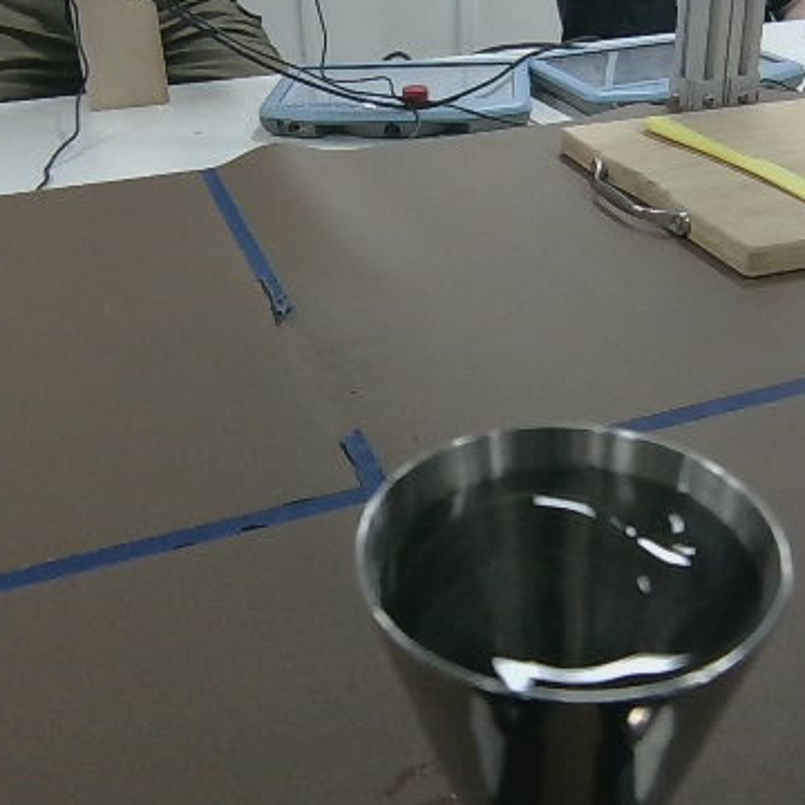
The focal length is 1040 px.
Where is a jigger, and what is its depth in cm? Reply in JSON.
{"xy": [578, 584], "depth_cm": 19.5}
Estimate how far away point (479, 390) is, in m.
0.446
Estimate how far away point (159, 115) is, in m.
1.218
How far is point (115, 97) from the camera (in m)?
1.241
